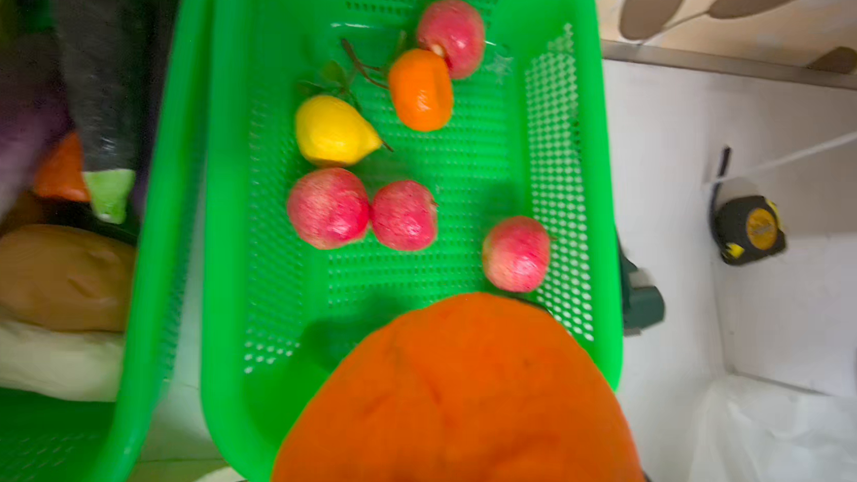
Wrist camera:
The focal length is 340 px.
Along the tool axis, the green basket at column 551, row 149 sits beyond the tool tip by 24.7 centimetres.
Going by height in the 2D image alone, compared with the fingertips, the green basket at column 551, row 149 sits higher.
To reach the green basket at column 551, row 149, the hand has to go right.
